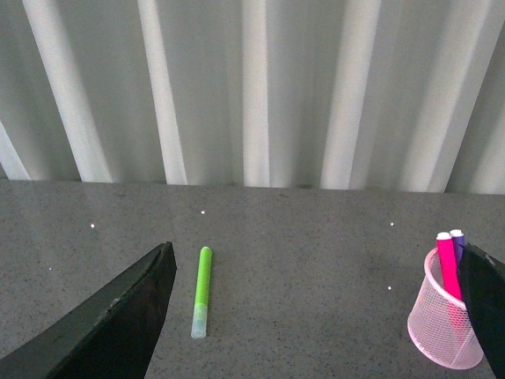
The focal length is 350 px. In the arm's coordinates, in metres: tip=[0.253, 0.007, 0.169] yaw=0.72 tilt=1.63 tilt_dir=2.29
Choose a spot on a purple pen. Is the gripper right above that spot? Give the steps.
Purple pen: at (456, 234)
Going straight down, the gripper lands: below the picture
Error right in the picture ≈ 0.176 m
Error up in the picture ≈ 0.218 m
Picture right, in the arm's axes = (cos(yaw), sin(yaw)) = (cos(0.72), sin(0.72)) = (0.752, 0.659)
Picture up, in the arm's axes = (-sin(yaw), cos(yaw)) = (-0.659, 0.752)
Move = error right * picture right + error up * picture up = 0.176 * (0.752, 0.659) + 0.218 * (-0.659, 0.752) = (-0.011, 0.280) m
Goal = tip + move = (0.253, 0.007) + (-0.011, 0.280) = (0.242, 0.287) m
Distance to move = sqrt((-0.011)^2 + 0.280^2) = 0.280 m
Lined up (within 0.02 m)? 0.280 >= 0.02, so no
